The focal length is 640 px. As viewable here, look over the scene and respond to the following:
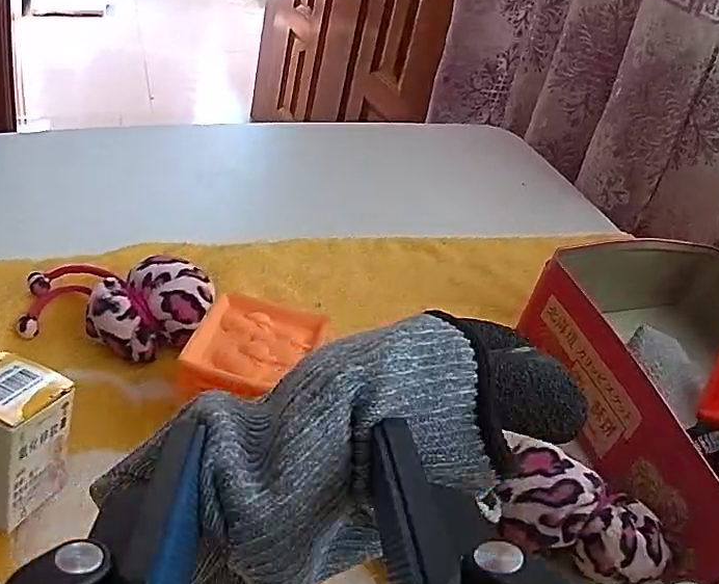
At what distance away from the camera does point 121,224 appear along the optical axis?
0.402 metres

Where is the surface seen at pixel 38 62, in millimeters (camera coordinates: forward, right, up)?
(2200, -1265, 918)

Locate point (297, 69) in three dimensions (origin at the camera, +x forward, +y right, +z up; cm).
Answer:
(153.1, -14.8, 55.9)

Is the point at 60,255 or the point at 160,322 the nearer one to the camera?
the point at 160,322

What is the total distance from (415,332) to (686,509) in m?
0.201

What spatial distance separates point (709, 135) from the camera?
0.497 m

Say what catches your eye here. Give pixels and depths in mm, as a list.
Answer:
- tin [613, 362]: 299 mm
- orange cube [255, 341]: 266 mm
- yellow carton [0, 440]: 195 mm

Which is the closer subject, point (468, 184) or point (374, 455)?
point (374, 455)

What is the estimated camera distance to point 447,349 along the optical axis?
0.134 metres

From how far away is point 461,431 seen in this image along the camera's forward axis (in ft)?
0.428

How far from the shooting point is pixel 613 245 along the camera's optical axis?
381mm

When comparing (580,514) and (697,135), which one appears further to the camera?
(697,135)

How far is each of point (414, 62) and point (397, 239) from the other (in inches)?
29.90

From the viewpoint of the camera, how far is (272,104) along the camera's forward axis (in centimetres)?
170.6

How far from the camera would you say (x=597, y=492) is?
25.5 centimetres

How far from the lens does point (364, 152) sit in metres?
0.550

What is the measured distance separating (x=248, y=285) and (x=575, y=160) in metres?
0.395

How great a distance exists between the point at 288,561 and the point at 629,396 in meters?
0.228
